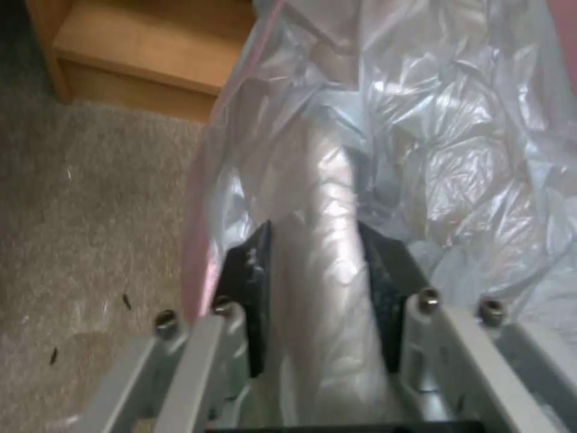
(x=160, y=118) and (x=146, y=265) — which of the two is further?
(x=160, y=118)

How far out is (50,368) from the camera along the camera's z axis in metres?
0.29

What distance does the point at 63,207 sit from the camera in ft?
1.14

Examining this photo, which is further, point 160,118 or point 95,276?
point 160,118

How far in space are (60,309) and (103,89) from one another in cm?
22.9

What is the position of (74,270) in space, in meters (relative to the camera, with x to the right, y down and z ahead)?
(-0.243, 0.042, 0.327)

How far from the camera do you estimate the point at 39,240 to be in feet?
1.07

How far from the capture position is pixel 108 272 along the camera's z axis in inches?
13.26

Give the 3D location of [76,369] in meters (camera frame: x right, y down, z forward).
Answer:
(-0.217, 0.114, 0.294)

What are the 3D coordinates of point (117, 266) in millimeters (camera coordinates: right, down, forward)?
(-203, 40, 342)

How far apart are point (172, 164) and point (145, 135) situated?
0.05m

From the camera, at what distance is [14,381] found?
0.28 metres

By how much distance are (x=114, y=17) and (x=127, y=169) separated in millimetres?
162

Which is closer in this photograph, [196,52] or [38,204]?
[38,204]

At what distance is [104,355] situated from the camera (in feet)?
1.00

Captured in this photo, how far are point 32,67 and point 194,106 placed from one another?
0.22m

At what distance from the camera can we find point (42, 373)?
0.29 m

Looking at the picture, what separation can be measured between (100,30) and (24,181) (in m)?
0.17

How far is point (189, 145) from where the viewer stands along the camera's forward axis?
43.6 centimetres

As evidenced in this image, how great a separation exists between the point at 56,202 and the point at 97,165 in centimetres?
5.8

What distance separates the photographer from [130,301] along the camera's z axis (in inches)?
13.08
